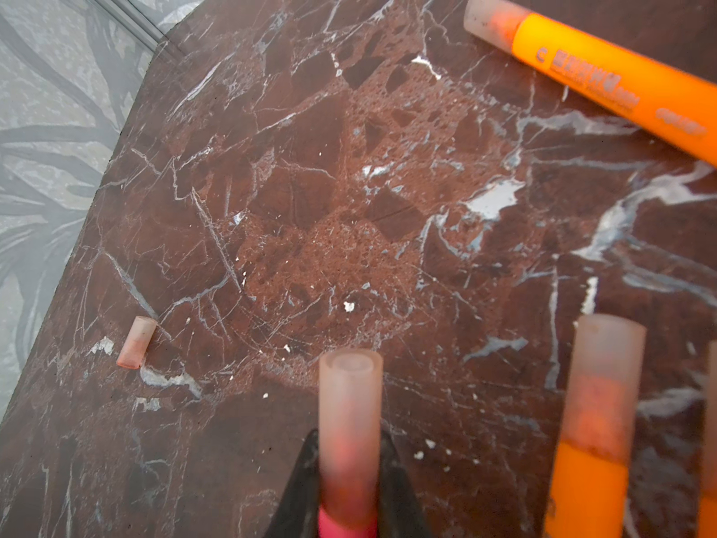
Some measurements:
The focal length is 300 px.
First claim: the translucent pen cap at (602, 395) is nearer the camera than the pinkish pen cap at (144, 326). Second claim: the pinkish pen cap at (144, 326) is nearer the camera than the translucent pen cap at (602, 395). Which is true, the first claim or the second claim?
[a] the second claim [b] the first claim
[b] the first claim

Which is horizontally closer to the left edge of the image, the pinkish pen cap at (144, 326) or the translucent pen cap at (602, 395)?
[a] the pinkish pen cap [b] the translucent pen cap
[a] the pinkish pen cap

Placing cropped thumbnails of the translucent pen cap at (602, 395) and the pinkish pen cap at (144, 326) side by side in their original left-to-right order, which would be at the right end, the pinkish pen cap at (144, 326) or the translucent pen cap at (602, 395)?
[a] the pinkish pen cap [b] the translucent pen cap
[b] the translucent pen cap

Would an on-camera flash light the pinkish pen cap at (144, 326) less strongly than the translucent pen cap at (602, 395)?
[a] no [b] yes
[b] yes

